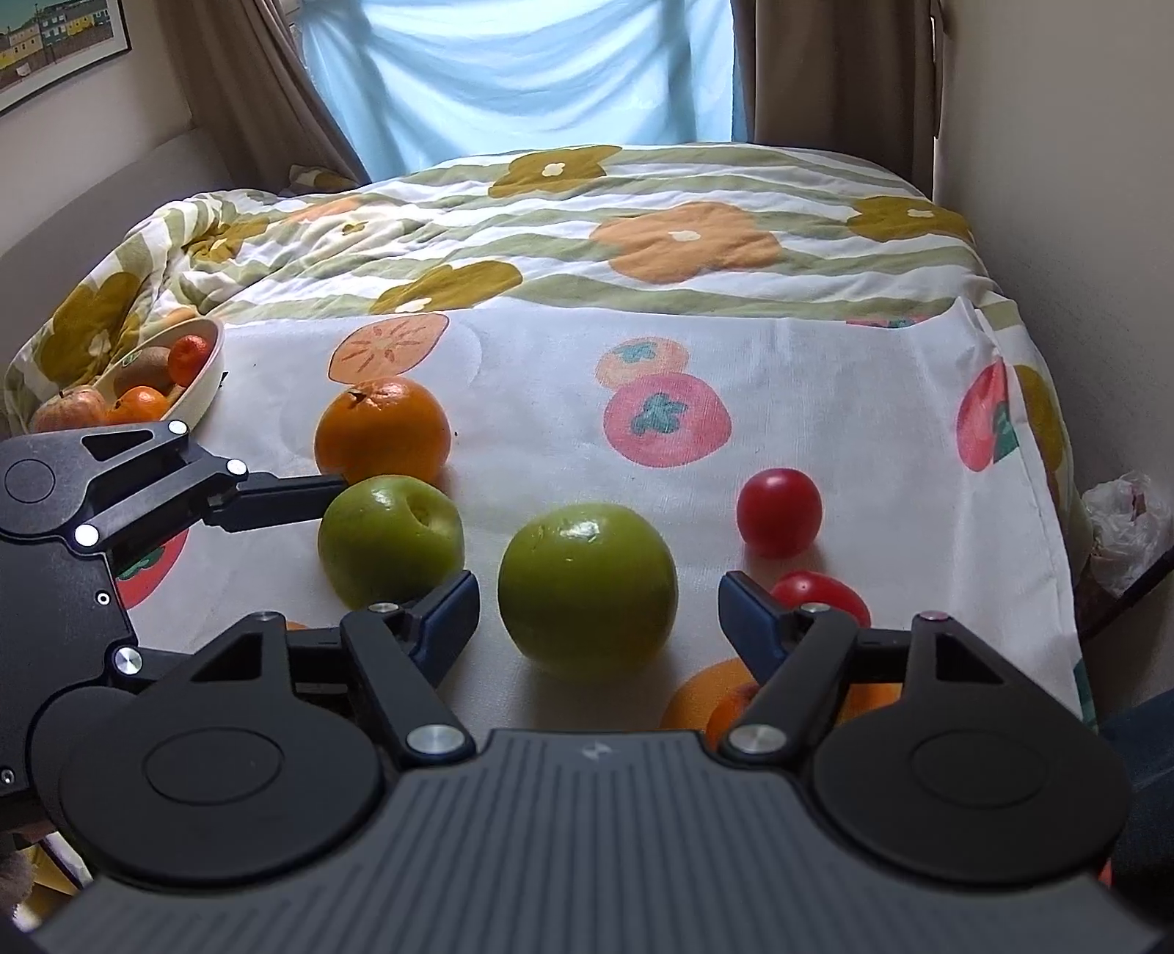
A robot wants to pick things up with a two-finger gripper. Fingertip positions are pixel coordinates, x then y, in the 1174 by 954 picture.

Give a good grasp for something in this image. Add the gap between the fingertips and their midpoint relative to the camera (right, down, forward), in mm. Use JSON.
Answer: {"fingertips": [[706, 515], [843, 543]], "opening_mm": 52, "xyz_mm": [65, 28, 188]}

